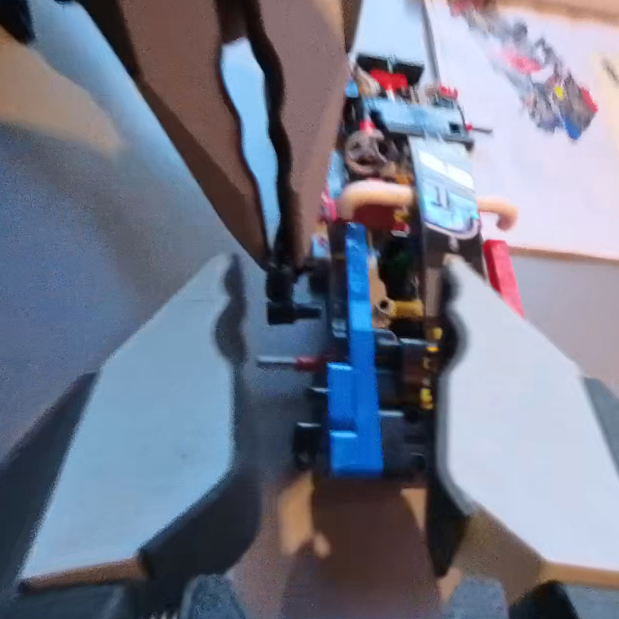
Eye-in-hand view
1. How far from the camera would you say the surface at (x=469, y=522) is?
67 mm
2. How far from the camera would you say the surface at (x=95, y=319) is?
226 mm
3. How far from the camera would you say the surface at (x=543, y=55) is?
375 mm
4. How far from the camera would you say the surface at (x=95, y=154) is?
272 mm
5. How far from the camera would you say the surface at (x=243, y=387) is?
95 mm
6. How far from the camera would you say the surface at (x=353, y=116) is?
251 mm
